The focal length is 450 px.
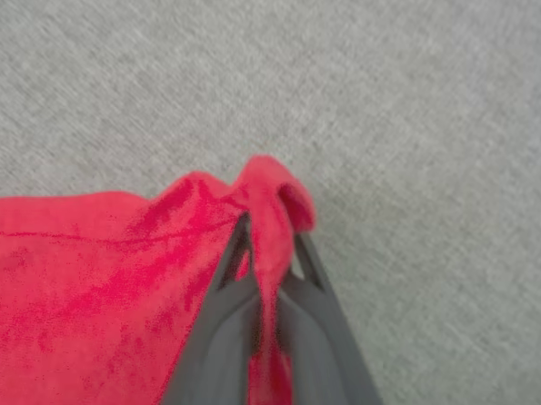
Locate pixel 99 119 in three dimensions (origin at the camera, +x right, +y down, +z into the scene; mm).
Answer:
(-53, -26, 135)

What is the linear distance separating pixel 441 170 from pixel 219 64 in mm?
81

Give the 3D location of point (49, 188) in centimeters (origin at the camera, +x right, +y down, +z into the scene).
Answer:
(-6.6, -0.4, 13.0)

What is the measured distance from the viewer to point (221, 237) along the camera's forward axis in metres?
0.128

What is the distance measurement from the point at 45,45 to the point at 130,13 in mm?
29

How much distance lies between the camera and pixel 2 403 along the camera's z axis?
0.376ft

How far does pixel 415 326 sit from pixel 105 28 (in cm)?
13.6

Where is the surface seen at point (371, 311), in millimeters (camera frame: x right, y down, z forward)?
(30, 33, 136)

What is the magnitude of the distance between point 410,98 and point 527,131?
1.74 inches

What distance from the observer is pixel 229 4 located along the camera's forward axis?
0.147 metres

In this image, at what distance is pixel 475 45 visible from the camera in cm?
15.8

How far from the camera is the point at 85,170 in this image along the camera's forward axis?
0.132m

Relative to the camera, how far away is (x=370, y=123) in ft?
0.479

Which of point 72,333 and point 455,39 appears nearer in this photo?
point 72,333

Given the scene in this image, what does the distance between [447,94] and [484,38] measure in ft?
0.095

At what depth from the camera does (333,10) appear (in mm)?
152

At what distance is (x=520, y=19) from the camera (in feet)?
0.541

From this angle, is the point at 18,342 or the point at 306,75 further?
the point at 306,75

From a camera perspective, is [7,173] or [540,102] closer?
[7,173]

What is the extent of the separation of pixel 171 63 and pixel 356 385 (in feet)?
0.375

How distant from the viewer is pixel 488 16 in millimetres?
162
